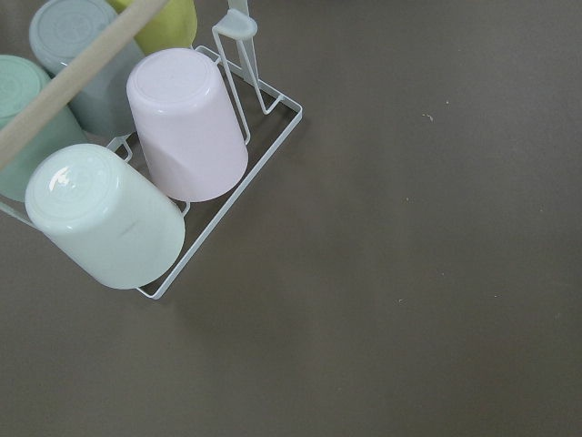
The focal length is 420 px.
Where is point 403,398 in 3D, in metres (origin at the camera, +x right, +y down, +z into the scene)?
(0.091, 0.144, 0.344)

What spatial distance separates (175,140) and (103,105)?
0.246 feet

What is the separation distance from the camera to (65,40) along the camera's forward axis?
0.844 feet

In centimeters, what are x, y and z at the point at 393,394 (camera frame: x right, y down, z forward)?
(8.3, 14.1, 34.5)

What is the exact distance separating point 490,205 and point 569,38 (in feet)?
0.724

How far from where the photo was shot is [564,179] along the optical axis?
402mm

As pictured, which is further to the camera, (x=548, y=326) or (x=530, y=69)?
(x=530, y=69)

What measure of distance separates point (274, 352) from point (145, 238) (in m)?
0.157

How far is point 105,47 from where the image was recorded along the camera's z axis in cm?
24.2

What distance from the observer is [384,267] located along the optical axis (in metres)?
0.376

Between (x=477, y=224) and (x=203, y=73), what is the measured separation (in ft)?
0.910

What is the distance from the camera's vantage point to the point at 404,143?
413 millimetres

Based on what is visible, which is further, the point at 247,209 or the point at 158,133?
the point at 247,209

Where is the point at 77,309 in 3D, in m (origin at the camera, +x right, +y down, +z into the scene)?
(-0.184, 0.076, 0.364)

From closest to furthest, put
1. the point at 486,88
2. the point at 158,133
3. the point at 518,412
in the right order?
the point at 158,133 → the point at 518,412 → the point at 486,88

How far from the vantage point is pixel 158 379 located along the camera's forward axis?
348 mm

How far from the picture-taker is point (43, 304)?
365 mm

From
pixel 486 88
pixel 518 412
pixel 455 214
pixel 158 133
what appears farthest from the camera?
pixel 486 88

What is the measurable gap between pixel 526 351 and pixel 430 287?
93mm

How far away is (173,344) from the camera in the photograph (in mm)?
356

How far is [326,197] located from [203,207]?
11.5 centimetres

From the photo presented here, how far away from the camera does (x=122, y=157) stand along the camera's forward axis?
0.404 metres
